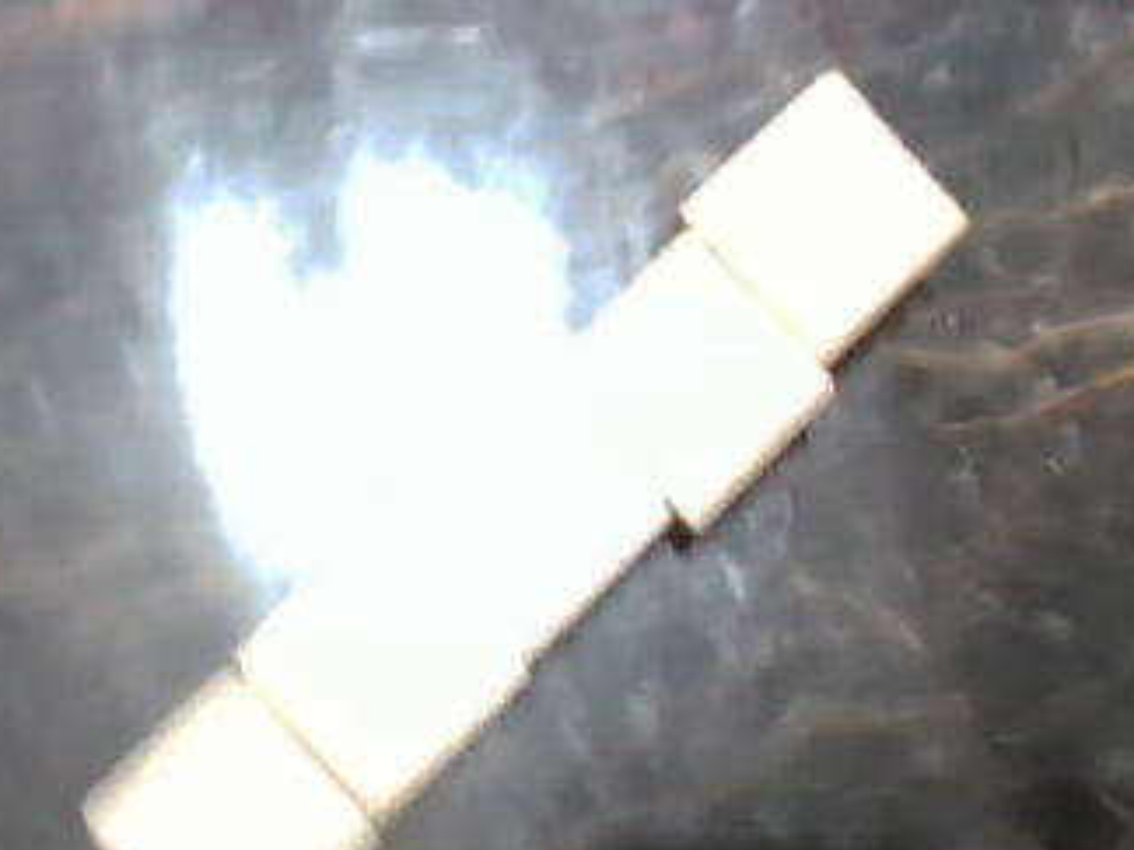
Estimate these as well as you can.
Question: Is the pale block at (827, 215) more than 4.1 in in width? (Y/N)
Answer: N.

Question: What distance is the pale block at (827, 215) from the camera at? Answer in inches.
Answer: 14.6 in.

